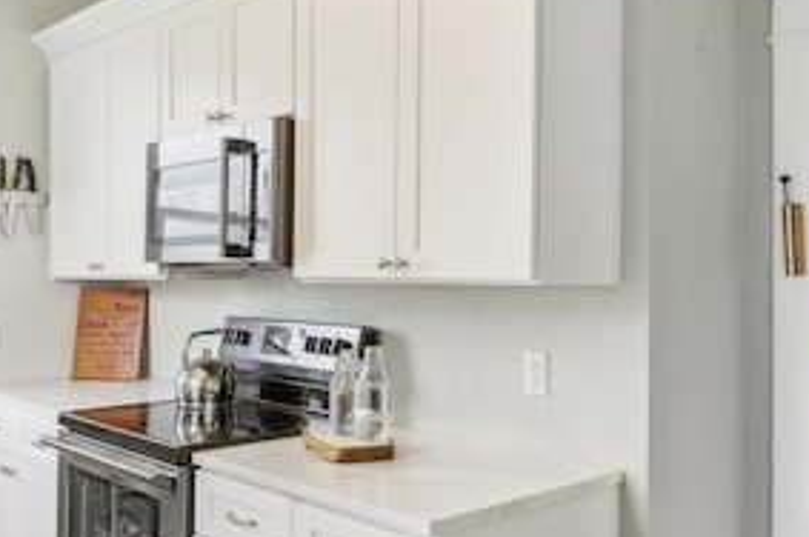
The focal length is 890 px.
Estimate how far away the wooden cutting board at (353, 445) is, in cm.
226.2
